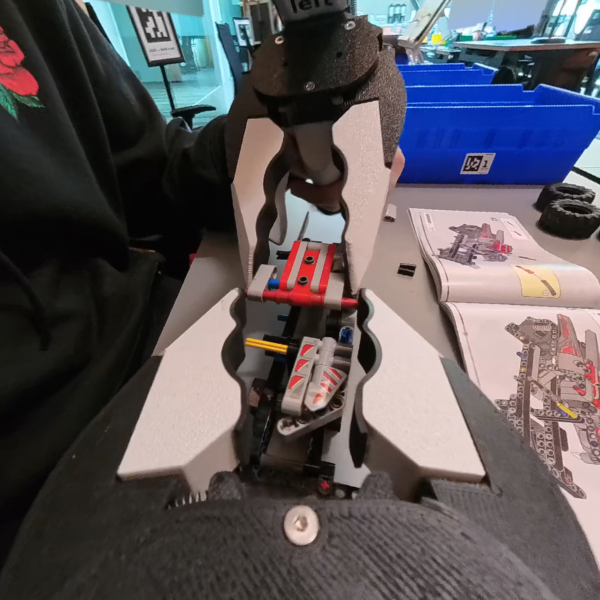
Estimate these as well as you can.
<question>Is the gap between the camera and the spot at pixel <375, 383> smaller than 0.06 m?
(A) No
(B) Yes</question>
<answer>(A) No</answer>
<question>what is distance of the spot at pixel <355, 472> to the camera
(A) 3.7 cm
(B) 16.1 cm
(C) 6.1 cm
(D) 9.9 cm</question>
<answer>(B) 16.1 cm</answer>
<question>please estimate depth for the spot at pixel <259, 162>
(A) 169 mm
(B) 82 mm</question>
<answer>(A) 169 mm</answer>
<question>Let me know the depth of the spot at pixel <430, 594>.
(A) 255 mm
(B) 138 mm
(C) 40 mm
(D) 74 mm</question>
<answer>(C) 40 mm</answer>
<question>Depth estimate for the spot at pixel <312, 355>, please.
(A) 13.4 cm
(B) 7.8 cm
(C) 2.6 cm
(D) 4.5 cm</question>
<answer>(A) 13.4 cm</answer>
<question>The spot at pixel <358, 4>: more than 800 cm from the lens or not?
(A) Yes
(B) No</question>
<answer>(B) No</answer>
